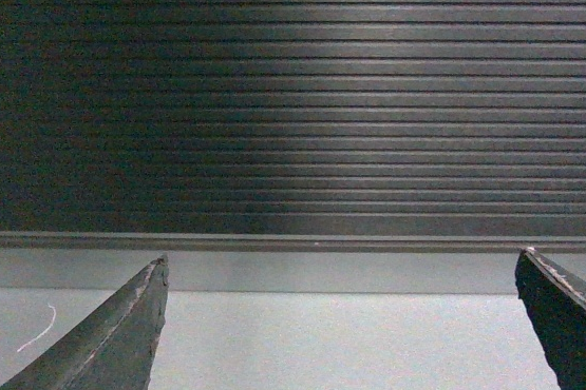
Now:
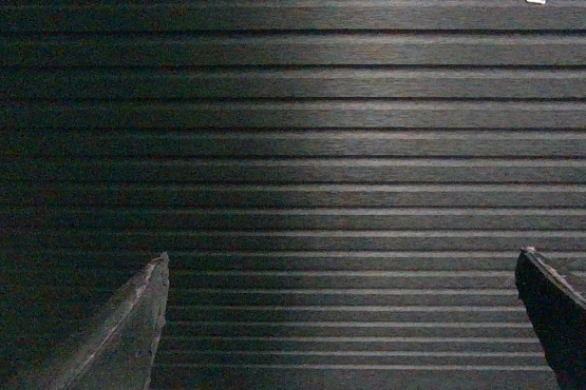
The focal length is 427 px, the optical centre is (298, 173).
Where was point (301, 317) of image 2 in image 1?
[315, 171]
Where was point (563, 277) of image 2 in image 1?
on the gripper
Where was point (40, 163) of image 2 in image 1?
[173, 67]
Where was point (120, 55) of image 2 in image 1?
[223, 4]
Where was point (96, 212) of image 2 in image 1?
[201, 97]
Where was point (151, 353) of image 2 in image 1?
on the gripper
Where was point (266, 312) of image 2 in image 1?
[294, 167]
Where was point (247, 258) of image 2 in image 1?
[284, 128]
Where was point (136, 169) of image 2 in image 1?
[225, 70]
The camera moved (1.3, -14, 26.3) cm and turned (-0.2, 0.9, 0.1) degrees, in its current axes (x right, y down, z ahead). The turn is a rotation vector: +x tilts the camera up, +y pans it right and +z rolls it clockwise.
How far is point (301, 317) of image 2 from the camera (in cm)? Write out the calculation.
Match in image 1: (315, 171)
Lens distortion: small
Corrected for the turn = (315, 171) rotated by (0.2, -0.9, -0.1) degrees = (308, 169)
Disparity in y = 169 − 317 = -148 px
Pixels from centre = 169 − 173 = -4 px
Depth = (focal length × move down − pixels from centre × move ahead) ÷ disparity = (427 × (-14) − (-4) × 26.3) ÷ (-148) = (-5978 − (-105.2)) ÷ (-148) = -5872.8 ÷ (-148) = 39.7 cm
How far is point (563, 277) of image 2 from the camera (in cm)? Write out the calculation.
Match in image 1: it moves with the camera, so can't triangulate
Estimated depth ≈ 8.8 cm
